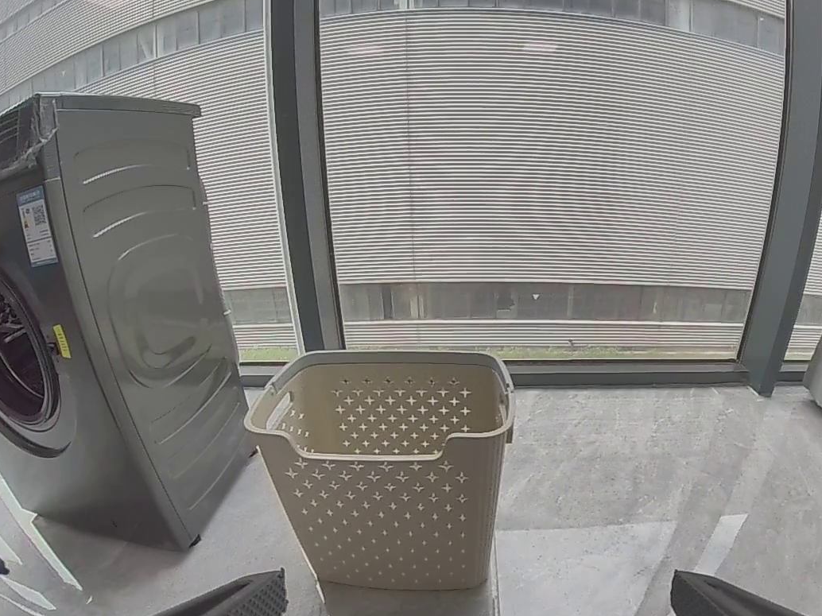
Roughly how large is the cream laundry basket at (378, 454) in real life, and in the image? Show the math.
Physical size: about 41.4 cm
Edges: (375, 586), (381, 351)
Size in the image = sqrt((381 - 375)^2 + (586 - 351)^2) = 235 px
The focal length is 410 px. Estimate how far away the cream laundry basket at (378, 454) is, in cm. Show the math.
Distance = focal length * physical size / size in the image = 410 * 41.4 / 235 = 72.2 cm
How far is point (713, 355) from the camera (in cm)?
140.1
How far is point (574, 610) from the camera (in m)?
0.63
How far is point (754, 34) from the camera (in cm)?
88.7
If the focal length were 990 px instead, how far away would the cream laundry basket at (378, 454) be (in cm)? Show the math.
Distance = focal length * physical size / size in the image = 990 * 41.4 / 235 = 174.4 cm
